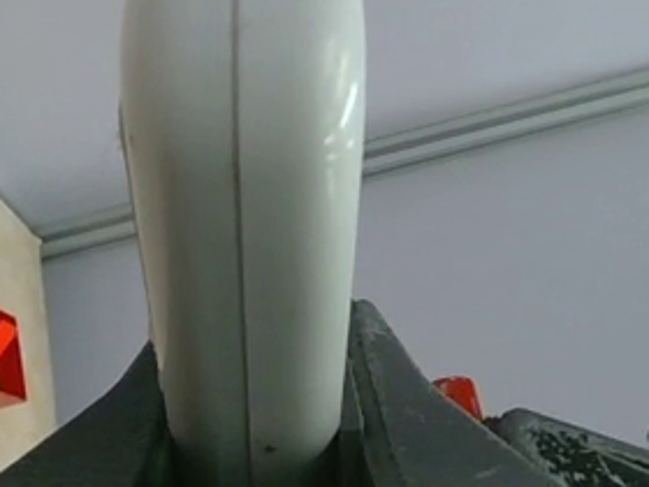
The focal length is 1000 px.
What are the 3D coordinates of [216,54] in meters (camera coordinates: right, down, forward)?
(-0.007, -0.012, 0.066)

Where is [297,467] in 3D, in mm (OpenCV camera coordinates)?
(-3, 21, 96)

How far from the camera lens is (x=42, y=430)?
84.2 centimetres

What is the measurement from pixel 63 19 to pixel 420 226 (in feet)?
1.332

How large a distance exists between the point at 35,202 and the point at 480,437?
885 mm

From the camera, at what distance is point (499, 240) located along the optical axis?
3.158 ft

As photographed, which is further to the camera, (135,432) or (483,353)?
(483,353)

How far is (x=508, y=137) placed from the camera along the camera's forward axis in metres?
0.992

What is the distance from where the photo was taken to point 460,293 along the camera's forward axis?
37.31 inches

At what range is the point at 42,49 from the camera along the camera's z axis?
2.482 feet

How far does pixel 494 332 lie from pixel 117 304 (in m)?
0.365

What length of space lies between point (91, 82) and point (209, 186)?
771 mm

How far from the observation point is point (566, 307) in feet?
3.045

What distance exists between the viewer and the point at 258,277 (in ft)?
0.247

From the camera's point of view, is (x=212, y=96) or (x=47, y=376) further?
(x=47, y=376)

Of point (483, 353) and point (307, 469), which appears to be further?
point (483, 353)

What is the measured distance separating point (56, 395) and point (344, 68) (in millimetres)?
925

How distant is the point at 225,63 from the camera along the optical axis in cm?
6.5

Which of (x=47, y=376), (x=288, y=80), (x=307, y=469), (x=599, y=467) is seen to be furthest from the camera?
(x=47, y=376)

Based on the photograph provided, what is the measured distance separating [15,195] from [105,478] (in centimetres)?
87.7

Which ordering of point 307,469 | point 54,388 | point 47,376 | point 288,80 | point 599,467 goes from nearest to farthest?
point 288,80 → point 307,469 → point 599,467 → point 47,376 → point 54,388

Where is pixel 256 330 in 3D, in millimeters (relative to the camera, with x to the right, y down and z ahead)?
(-6, 7, 80)

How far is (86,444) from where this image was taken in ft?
0.311
